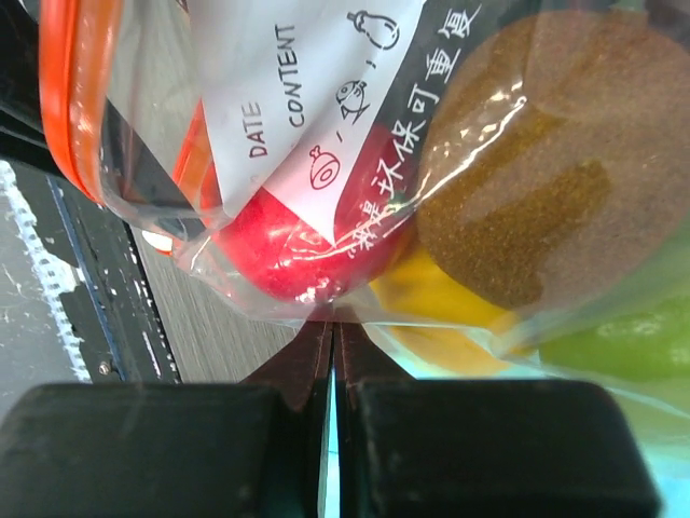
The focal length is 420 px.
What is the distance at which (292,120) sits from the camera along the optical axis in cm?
9.7

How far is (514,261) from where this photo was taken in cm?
9.8

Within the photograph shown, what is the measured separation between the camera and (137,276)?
31.1 cm

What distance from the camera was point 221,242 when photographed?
113mm

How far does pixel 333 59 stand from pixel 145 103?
1.64 inches

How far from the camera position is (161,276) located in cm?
30.0

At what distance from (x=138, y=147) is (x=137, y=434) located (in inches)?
3.18

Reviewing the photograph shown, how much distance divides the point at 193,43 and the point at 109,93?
0.065ft

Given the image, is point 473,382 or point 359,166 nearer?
point 473,382

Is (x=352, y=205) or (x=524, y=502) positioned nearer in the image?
(x=524, y=502)

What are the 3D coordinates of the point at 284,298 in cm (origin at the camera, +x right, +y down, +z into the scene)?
(-1.5, 0.9, 11.5)

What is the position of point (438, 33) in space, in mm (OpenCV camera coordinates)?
(21, -49, 90)

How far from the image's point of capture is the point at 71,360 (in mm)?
376

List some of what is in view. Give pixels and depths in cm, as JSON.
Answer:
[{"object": "red fruit", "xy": [286, 259], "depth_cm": 10.9}, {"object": "white label", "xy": [313, 97], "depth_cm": 9.6}]

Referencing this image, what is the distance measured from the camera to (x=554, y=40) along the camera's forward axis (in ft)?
0.282

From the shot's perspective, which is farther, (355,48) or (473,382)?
(355,48)

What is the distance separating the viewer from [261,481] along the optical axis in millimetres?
35
